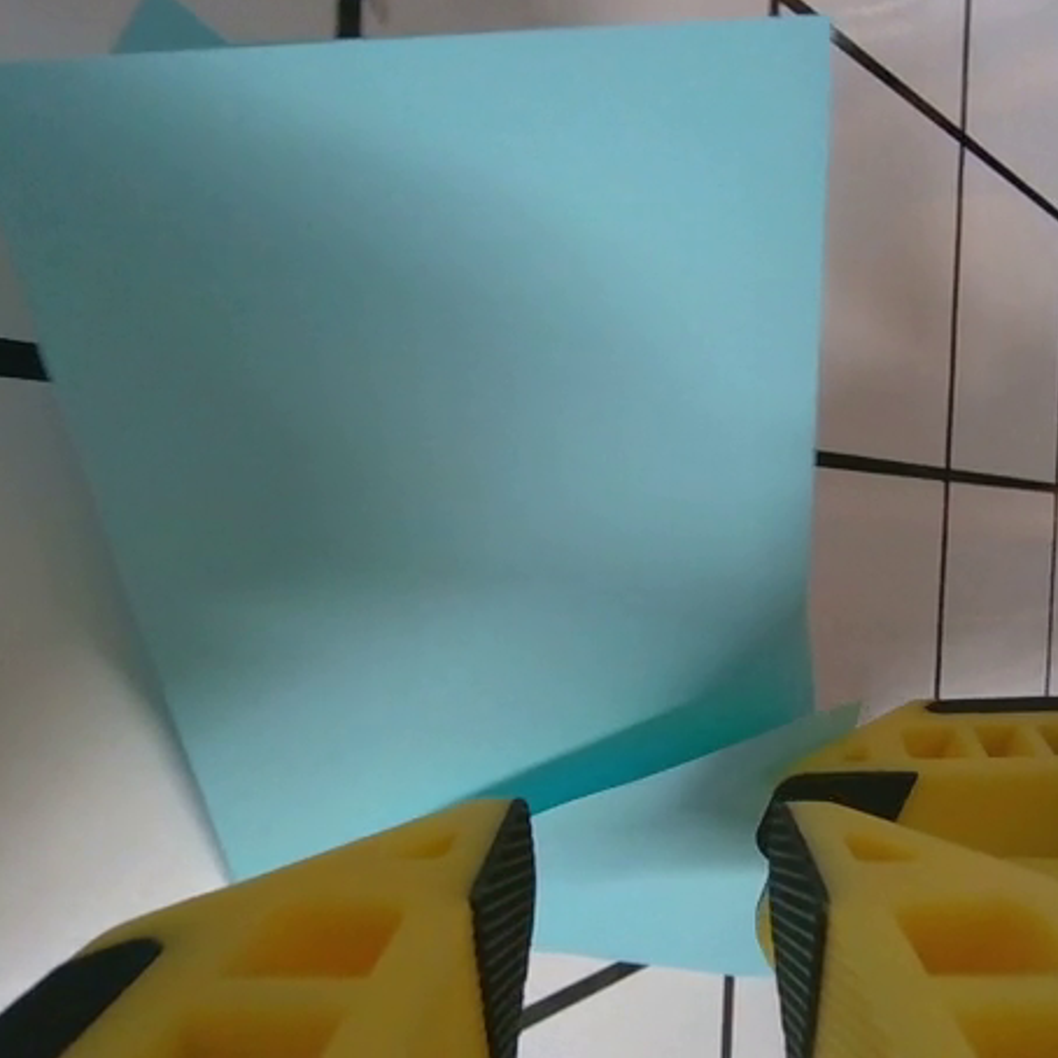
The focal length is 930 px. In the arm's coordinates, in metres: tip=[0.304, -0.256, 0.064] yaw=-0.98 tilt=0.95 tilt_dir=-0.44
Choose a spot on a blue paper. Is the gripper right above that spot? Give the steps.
Blue paper: at (651, 863)
Going straight down, the gripper lands at: (373, 751)
Offset right in the image ≈ 0.045 m
Offset up in the image ≈ -0.028 m
Image right, in the arm's axes = (cos(yaw), sin(yaw)) = (cos(-0.98), sin(-0.98)) = (0.557, -0.830)
Image up, in the arm's axes = (-sin(yaw), cos(yaw)) = (0.830, 0.557)
Move = offset right · image right + offset up · image up = 0.045 · (0.557, -0.830) + (-0.028) · (0.830, 0.557) = (0.002, -0.053) m
Goal = tip + move = (0.304, -0.256) + (0.002, -0.053) = (0.306, -0.309) m
Length of the move = √(0.002² + (-0.053)²) = 0.053 m
Lined up (within 0.02 m)? 0.053 ≥ 0.02, so no
